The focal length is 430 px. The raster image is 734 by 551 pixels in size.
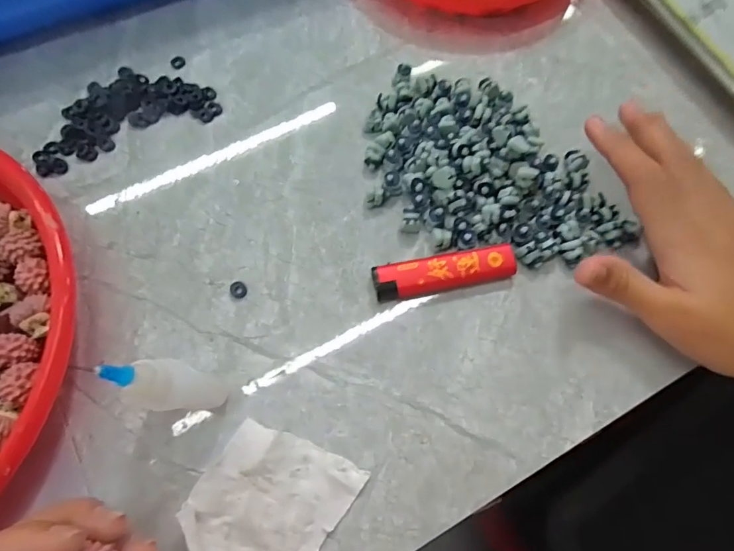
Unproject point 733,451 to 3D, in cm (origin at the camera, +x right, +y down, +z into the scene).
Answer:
(26.7, 12.9, 31.6)

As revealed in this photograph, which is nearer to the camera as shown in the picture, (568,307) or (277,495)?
(277,495)

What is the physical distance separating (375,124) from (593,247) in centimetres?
14.6

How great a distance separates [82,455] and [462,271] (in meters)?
0.211

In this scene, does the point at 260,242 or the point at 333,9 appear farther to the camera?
the point at 333,9

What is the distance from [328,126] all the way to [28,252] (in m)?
0.179

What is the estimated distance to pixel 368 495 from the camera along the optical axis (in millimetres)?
207

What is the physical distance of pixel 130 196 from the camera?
251 mm

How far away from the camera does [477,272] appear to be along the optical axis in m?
0.234

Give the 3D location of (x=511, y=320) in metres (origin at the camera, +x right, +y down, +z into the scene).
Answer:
(0.079, 0.024, 0.237)

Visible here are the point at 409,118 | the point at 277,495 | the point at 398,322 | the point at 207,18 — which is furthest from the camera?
the point at 207,18

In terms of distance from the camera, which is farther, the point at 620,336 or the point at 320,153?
the point at 320,153

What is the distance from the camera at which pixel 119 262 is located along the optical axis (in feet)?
0.789

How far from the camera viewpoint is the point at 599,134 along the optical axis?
235 mm

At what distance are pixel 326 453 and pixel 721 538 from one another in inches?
12.34

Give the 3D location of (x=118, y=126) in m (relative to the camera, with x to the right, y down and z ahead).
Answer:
(-0.153, -0.092, 0.268)

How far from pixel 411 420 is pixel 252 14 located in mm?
288

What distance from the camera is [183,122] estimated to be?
27.3 cm

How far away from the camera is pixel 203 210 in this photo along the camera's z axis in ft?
0.831

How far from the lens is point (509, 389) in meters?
0.224

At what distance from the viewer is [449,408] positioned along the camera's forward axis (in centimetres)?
22.0

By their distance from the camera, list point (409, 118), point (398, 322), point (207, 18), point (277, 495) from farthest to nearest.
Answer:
point (207, 18) → point (409, 118) → point (398, 322) → point (277, 495)

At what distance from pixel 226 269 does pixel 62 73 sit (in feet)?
0.579
